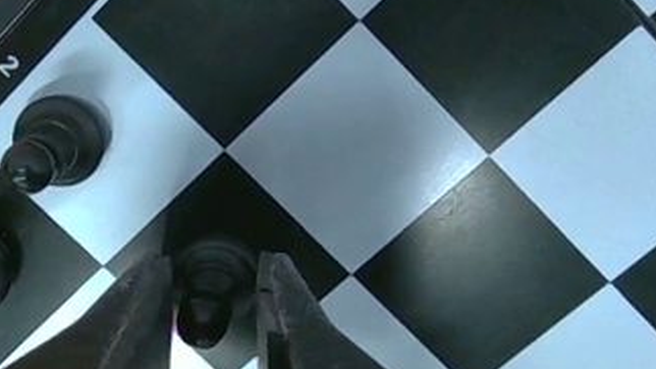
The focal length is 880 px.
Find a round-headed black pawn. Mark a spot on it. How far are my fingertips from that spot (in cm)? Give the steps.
Where the fingertips would meet: pixel (212, 273), depth: about 14.9 cm
Round-headed black pawn: pixel (62, 137), depth: about 14.5 cm
Ahead = object depth - fingertip depth = 14.5 - 14.9 = -0.4 cm
Right of the fingertips: about -2.5 cm
Down from the fingertips: about -2.3 cm
Distance = sqrt(ahead^2 + right^2 + down^2) = sqrt((-0.4)^2 + (-2.5)^2 + (-2.3)^2) = 3.4 cm
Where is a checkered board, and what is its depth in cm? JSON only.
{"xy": [589, 11], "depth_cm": 13.9}
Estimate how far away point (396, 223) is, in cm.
15.2
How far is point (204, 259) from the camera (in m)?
0.153
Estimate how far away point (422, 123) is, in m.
0.146
